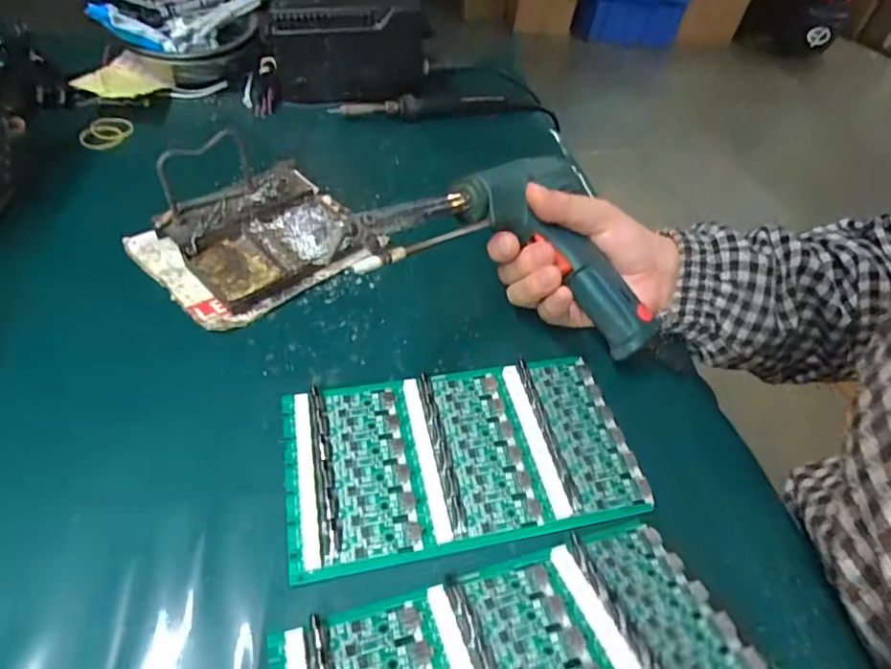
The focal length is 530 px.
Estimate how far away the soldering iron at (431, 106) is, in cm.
54.4
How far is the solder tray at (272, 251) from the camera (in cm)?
38.9
